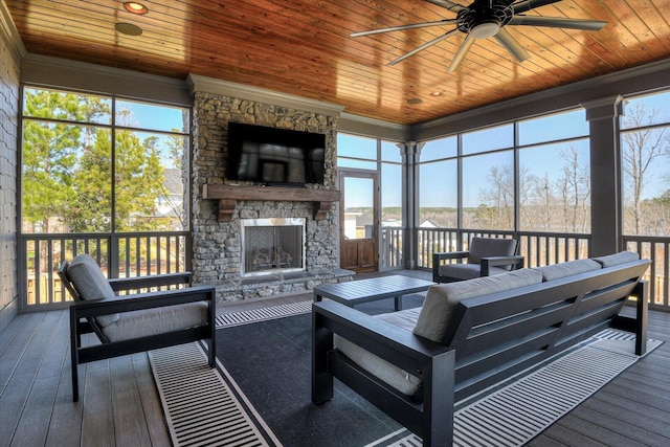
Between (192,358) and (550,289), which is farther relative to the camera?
(192,358)

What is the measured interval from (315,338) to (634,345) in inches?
115

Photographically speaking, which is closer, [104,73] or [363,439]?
[363,439]

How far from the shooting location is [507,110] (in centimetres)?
586

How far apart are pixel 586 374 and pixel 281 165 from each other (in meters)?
4.44

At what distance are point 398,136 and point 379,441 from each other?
20.9ft

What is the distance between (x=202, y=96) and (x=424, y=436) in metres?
4.88

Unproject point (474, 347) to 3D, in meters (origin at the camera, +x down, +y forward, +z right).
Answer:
(0.58, 1.62, 0.65)

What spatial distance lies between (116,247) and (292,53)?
3418 millimetres

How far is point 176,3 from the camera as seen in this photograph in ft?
10.3

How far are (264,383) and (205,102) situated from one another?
3.98m

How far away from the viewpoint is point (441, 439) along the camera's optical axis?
1.46m

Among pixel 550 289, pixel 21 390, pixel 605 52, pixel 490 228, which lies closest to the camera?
pixel 550 289

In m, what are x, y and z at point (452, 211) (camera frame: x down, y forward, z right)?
(-0.23, 6.89, 2.33)

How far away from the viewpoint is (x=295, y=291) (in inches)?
211

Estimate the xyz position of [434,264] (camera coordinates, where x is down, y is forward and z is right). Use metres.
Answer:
(0.57, 4.87, 1.40)

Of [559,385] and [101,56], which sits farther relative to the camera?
[101,56]

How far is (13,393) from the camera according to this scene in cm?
233

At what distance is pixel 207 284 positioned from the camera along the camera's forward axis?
4898 millimetres

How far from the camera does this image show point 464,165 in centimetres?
668

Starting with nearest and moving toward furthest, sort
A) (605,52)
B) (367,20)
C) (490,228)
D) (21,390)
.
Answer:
(21,390) → (367,20) → (605,52) → (490,228)

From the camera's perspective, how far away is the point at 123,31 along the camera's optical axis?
142 inches

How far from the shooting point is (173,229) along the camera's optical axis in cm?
505
